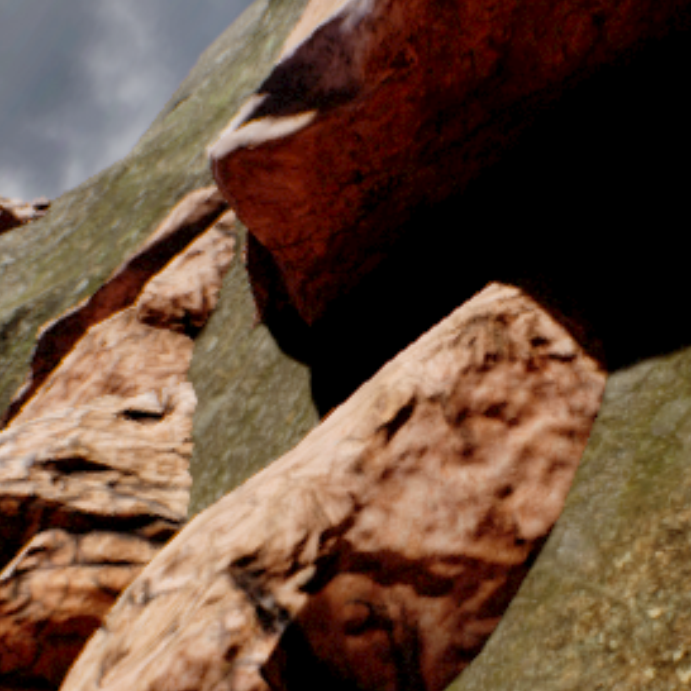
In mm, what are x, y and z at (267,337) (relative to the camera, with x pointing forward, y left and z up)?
(28200, 2491, 103)

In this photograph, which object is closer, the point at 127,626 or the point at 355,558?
the point at 355,558

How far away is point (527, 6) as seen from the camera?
18617mm

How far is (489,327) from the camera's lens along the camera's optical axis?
15.2 m

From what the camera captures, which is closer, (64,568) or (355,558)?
(355,558)

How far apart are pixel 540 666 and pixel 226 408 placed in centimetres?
1743

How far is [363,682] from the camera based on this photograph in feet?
41.5

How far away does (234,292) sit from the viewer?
33.8 metres

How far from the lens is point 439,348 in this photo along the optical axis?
1534cm

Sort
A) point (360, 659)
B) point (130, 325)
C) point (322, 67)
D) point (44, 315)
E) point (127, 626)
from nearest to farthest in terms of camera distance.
point (360, 659)
point (127, 626)
point (322, 67)
point (130, 325)
point (44, 315)

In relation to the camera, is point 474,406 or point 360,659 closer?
point 360,659

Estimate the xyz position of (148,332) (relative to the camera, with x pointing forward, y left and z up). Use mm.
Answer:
(34493, 7757, 288)

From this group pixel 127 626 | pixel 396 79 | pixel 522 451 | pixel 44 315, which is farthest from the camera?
pixel 44 315

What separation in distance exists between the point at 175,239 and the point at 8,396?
16.6 metres

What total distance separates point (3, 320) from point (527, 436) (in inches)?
2012

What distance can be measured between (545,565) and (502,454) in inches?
84.5

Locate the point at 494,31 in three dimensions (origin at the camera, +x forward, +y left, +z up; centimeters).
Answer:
(1885, -347, 695)

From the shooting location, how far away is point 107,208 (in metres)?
62.3

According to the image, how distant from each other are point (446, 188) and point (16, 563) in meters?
15.4

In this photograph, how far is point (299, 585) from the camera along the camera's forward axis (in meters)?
13.3

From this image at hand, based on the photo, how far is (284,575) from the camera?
13.5m

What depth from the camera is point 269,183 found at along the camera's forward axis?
2226 centimetres

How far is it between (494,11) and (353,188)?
593cm
